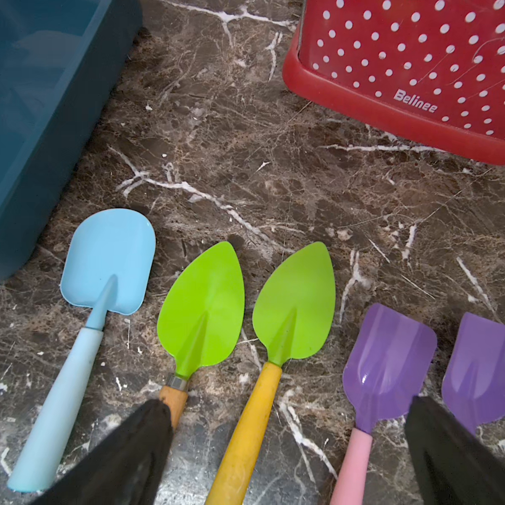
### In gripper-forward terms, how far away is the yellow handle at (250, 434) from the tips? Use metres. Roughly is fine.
approximately 0.07 metres

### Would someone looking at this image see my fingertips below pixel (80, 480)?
no

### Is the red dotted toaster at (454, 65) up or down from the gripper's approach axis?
up

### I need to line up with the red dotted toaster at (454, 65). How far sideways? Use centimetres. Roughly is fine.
right 14 centimetres

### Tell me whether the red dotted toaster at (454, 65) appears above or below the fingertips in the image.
above

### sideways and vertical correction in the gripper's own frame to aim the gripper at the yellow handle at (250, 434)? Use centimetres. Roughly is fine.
left 3 centimetres / down 13 centimetres

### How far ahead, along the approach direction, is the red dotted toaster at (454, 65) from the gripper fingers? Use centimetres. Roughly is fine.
approximately 22 centimetres

